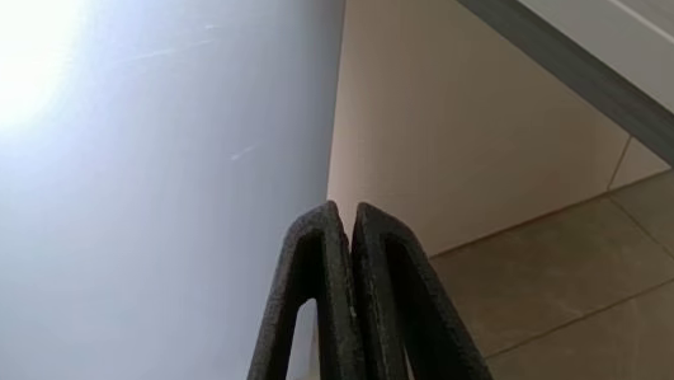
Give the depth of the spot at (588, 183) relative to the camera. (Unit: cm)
144.8 centimetres

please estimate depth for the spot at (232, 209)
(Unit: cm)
92.5 centimetres

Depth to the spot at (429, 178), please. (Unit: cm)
121.1 centimetres

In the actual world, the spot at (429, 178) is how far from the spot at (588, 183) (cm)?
38.0 centimetres

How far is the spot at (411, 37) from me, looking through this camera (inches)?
39.7 inches

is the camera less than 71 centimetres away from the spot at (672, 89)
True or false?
True

